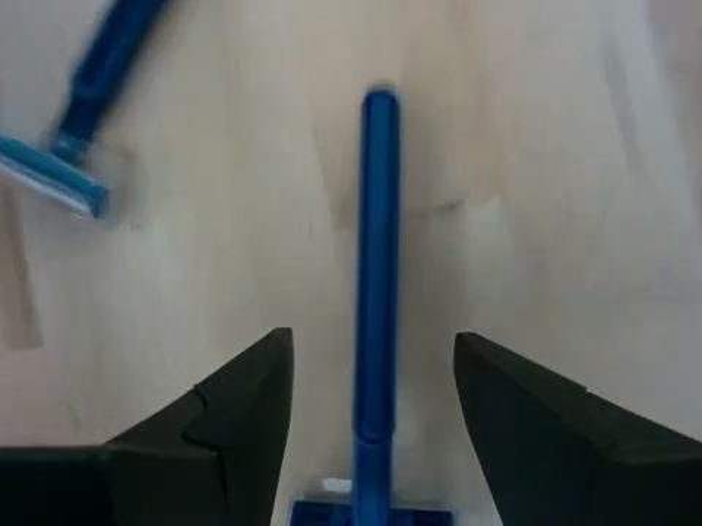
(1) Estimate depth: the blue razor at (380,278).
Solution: 10.9 centimeters
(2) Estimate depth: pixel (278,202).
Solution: 12.9 centimeters
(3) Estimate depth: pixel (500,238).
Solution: 12.6 centimeters
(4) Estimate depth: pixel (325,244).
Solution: 12.8 centimeters
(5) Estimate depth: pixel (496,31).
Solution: 13.1 centimeters
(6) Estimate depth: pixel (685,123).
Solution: 12.6 centimeters
